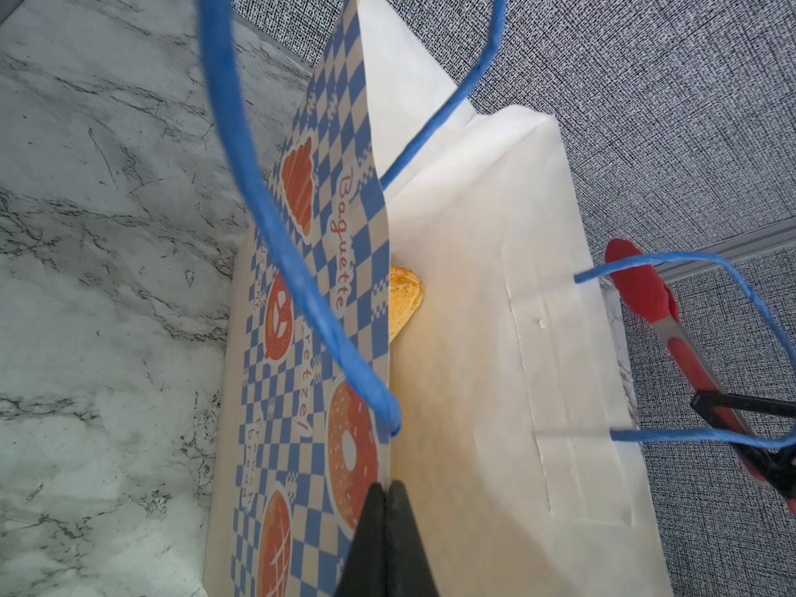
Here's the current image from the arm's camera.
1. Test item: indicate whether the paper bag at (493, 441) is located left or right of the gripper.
That's right.
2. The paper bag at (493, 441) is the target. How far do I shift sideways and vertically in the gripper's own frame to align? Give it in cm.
It's 7.0 cm right and 6.8 cm down.
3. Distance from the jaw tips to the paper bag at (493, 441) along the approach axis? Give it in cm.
8.2 cm or so.
